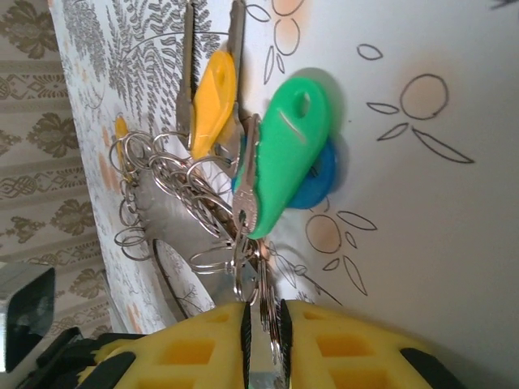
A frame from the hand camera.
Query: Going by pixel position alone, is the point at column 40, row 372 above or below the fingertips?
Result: below
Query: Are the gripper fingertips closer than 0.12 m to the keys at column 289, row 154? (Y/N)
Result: Y
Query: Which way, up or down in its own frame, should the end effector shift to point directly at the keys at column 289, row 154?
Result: up
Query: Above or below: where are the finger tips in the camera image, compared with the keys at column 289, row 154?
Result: below
